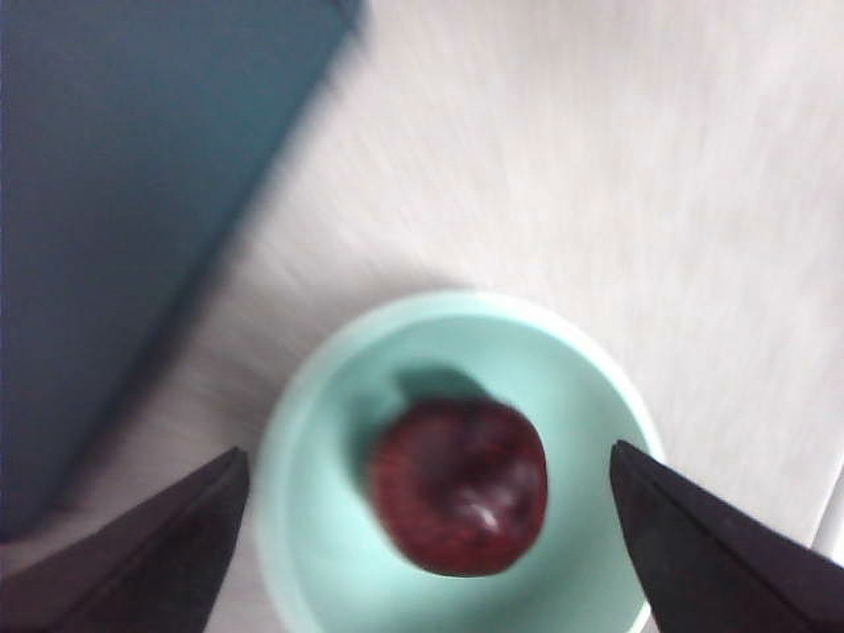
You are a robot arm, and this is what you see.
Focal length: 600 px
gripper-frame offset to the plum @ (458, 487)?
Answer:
0.7cm right, then 3.9cm down, then 4.4cm forward
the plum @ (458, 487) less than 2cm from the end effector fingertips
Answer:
no
